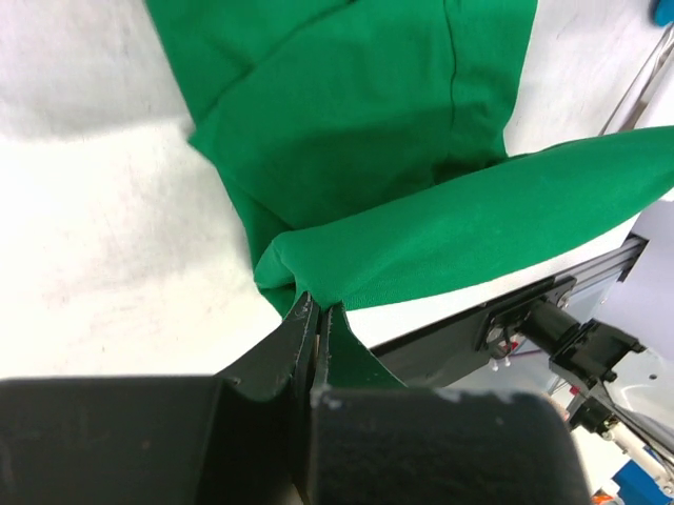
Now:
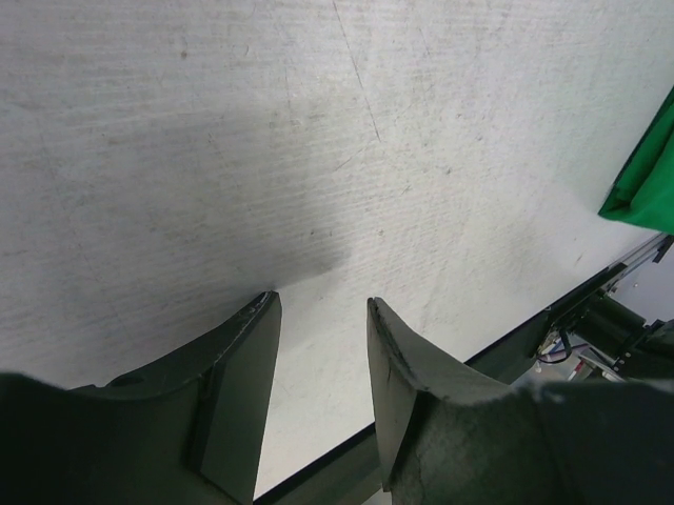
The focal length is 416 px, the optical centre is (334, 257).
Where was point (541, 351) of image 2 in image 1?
[492, 348]
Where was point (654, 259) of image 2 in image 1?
[618, 278]
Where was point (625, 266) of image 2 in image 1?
[575, 280]
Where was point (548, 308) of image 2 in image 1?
[483, 304]
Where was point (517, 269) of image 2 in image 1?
hidden
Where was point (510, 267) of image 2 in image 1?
hidden
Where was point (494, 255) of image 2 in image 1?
hidden
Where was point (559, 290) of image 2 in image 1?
[493, 289]
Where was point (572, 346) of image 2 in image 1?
[521, 346]
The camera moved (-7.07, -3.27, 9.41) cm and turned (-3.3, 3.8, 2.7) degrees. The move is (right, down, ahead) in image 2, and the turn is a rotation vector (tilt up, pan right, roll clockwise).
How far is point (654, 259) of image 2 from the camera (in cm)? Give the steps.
Match in image 1: (618, 278)
Lens distortion: small
Without the rotation = (618, 278) rotated by (3.3, -3.8, -2.7) degrees = (579, 241)
Disparity in x = 579 - 654 = -75 px
Pixels from centre = 579 - 334 = 245 px
Depth = (focal length * move right - pixels from centre * move ahead) / disparity = (416 * (-7.07) - 245 * 9.41) / (-75) = (-2941.12 - 2305.45) / (-75) = -5246.57 / (-75) = 70.0 cm
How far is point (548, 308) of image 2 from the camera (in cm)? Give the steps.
Match in image 1: (483, 304)
Lens distortion: small
Without the rotation = (483, 304) rotated by (3.3, -3.8, -2.7) degrees = (453, 273)
Disparity in x = 453 - 548 = -95 px
Pixels from centre = 453 - 334 = 119 px
Depth = (focal length * move right - pixels from centre * move ahead) / disparity = (416 * (-7.07) - 119 * 9.41) / (-95) = (-2941.12 - 1119.79) / (-95) = -4060.91 / (-95) = 42.7 cm
